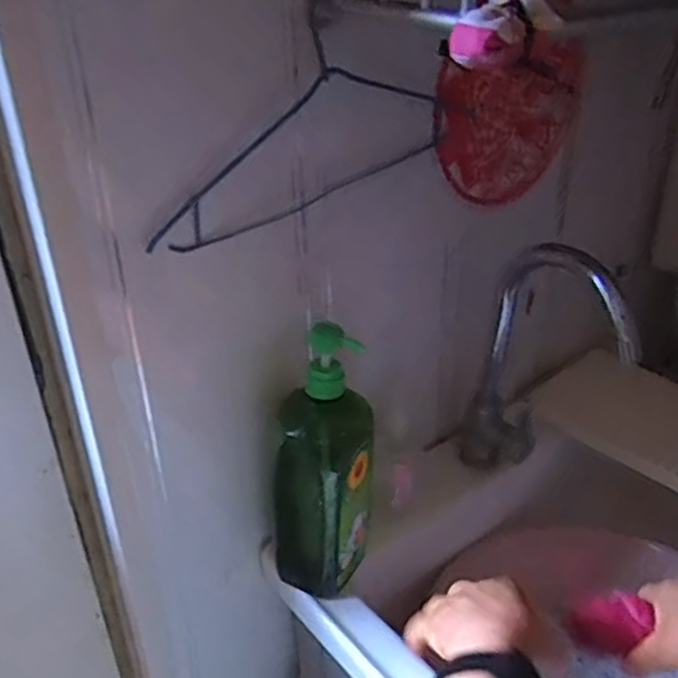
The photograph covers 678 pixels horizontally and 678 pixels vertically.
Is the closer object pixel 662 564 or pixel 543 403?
pixel 662 564

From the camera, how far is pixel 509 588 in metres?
0.515

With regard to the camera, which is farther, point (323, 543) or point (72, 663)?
point (72, 663)

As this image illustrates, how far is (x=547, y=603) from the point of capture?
2.822 feet

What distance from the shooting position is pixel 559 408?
93.6 cm

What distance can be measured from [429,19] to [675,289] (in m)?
0.752

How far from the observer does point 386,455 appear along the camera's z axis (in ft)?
2.528

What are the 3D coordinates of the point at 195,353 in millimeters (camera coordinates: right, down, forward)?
(-184, 19, 897)

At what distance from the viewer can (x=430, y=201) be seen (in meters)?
0.754

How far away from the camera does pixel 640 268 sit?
1.035 metres

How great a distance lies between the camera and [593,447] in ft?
2.933

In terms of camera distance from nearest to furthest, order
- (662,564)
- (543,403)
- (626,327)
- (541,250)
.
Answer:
(626,327)
(541,250)
(662,564)
(543,403)

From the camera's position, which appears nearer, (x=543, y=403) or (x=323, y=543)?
(x=323, y=543)

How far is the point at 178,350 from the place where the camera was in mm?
891

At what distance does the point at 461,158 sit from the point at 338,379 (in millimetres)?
287

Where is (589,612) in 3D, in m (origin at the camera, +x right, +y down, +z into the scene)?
(0.210, 0.229, 0.586)

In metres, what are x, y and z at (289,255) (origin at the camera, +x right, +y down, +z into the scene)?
(-0.059, -0.099, 0.833)

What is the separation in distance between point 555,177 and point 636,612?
55.2cm

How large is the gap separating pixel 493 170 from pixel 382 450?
33.2 cm

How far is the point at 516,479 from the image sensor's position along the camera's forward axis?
87.3cm

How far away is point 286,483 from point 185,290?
0.323 metres

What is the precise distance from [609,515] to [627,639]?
29.9 centimetres

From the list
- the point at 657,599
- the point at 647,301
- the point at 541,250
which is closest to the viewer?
the point at 657,599
